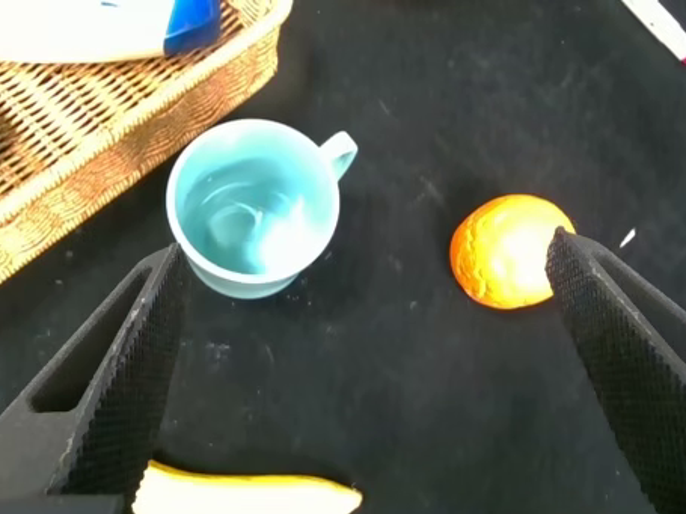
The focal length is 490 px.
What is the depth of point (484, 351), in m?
0.334
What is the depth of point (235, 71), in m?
0.293
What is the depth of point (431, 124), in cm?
36.2
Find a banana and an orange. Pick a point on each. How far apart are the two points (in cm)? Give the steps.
Banana: at (192, 505), depth ≈ 25.3 cm
Orange: at (504, 235), depth ≈ 28.5 cm
Difference in the image plane ≈ 22.5 cm
Depth difference = 28.5 - 25.3 = 3.2 cm
Total distance = sqrt(difference in the image plane^2 + depth difference^2) = sqrt(22.5^2 + 3.2^2) = 22.7 cm
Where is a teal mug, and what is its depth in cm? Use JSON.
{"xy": [252, 187], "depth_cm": 29.6}
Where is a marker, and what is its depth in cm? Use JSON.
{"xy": [671, 35], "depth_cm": 43.4}
